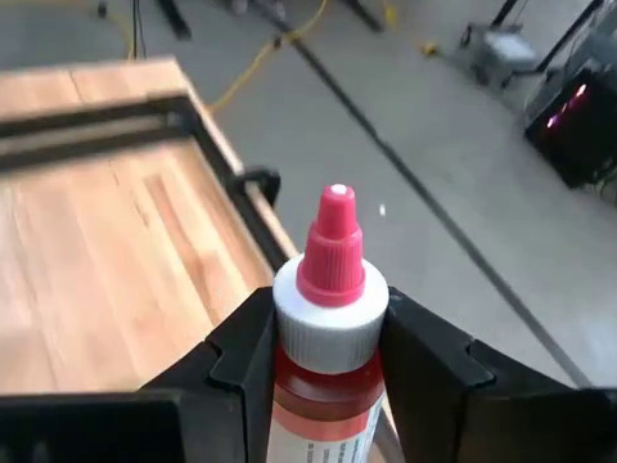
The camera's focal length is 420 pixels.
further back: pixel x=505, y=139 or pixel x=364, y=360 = Pixel x=505, y=139
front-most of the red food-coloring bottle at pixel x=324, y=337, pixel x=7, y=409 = Pixel x=7, y=409
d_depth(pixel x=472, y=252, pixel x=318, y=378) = 1720 mm
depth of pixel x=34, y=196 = 466 mm
